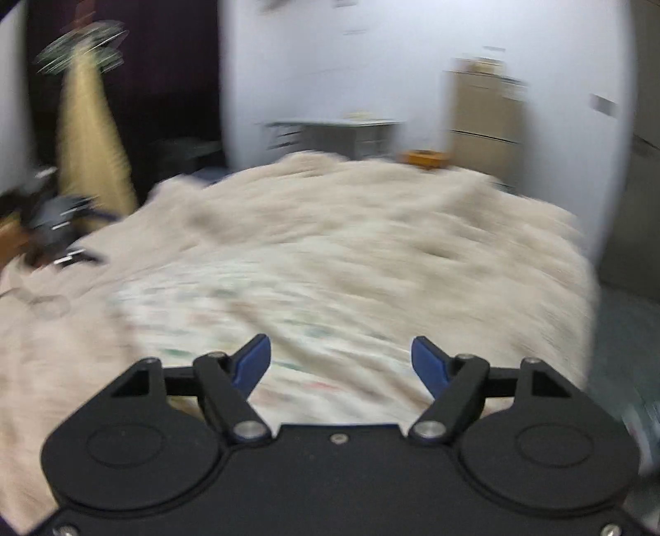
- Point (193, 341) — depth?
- About 0.251 m
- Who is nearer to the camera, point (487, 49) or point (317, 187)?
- Point (317, 187)
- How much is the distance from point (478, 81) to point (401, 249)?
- About 1.293 m
